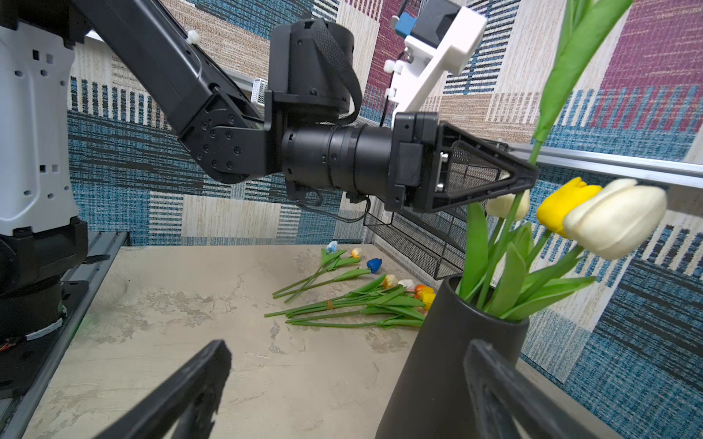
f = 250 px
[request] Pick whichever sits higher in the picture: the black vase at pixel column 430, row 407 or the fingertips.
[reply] the fingertips
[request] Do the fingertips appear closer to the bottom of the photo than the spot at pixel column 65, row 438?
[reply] no
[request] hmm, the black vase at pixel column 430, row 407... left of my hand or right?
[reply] right
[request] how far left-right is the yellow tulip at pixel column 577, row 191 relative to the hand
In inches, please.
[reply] right: 7.1
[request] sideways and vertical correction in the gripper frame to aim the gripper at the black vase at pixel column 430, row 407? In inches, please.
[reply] right: 2.9 and down: 5.9
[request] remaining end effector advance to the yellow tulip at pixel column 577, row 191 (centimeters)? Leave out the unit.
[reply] 11.5
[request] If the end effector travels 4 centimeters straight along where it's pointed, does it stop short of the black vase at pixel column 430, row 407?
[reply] yes
